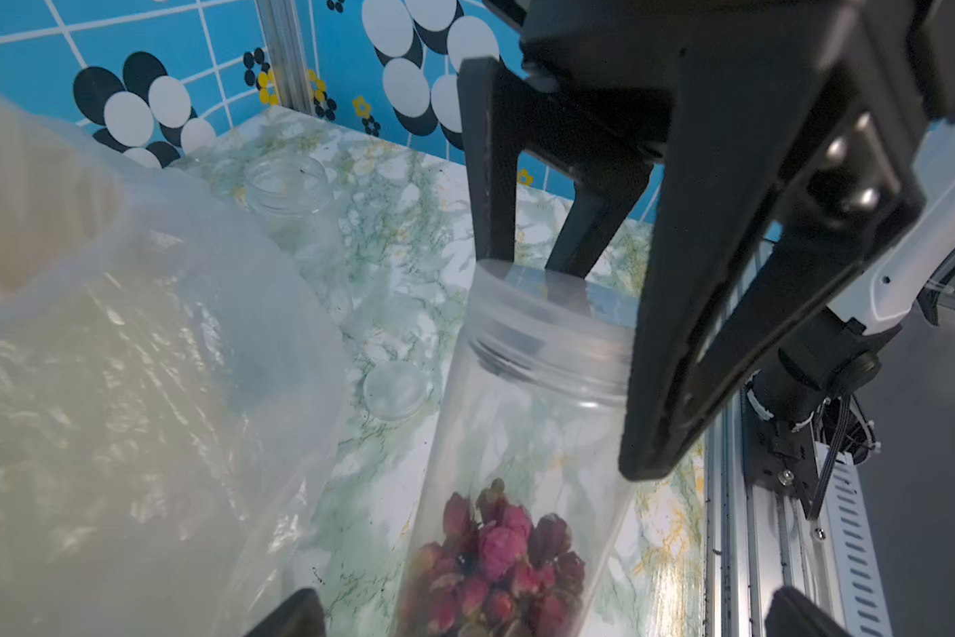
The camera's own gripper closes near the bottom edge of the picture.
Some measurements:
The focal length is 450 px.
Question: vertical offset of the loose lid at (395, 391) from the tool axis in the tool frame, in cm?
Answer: Move the gripper 13.7 centimetres down.

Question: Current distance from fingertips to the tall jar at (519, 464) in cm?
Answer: 2.9 centimetres.

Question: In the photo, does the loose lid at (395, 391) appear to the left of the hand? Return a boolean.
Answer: True

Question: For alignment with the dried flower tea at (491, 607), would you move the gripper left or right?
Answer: For the dried flower tea at (491, 607), it's left.

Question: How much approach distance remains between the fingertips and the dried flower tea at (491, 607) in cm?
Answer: Roughly 1.6 centimetres ahead of the tips.

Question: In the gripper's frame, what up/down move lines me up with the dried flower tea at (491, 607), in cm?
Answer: It's 2.1 centimetres down.

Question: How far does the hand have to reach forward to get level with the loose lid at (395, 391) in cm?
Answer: Around 31.0 centimetres forward.

